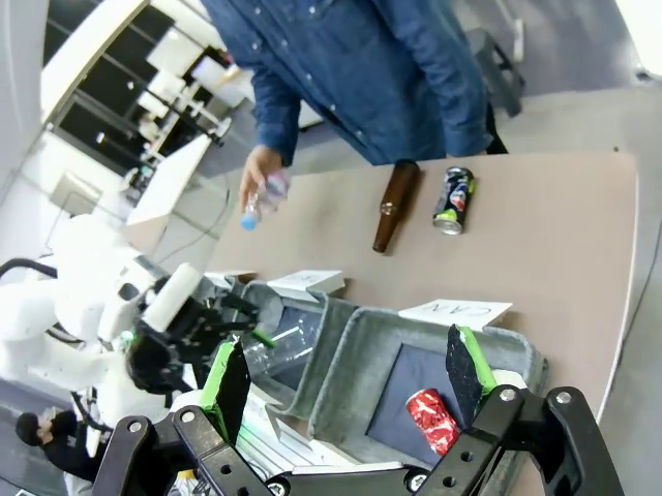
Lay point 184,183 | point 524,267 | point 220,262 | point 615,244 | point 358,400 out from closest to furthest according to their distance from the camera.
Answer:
point 615,244
point 524,267
point 358,400
point 220,262
point 184,183

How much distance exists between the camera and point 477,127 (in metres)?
0.656

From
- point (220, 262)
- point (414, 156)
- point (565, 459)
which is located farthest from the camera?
point (220, 262)

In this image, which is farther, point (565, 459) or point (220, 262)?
point (220, 262)

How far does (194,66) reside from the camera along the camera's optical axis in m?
4.805

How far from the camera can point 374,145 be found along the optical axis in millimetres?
858

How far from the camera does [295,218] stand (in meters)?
1.000

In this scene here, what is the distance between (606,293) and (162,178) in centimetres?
266.2

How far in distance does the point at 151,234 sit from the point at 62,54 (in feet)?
14.761

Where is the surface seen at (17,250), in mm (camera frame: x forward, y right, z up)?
(4114, -4545, 66)

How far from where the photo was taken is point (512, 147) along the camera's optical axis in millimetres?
1662

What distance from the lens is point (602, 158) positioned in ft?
1.569

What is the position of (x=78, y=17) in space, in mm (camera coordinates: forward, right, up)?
(3819, -3716, 3503)

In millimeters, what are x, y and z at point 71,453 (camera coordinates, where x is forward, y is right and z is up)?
(1669, -1569, -1200)

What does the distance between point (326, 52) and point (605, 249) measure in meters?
0.581

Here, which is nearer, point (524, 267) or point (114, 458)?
point (114, 458)

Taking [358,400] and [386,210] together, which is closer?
[358,400]

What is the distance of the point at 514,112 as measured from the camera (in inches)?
66.85

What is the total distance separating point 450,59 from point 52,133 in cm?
630.0

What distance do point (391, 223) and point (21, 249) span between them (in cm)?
577.1

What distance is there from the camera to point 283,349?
789 mm

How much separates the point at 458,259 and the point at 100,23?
6068mm

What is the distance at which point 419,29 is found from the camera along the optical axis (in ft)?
1.772
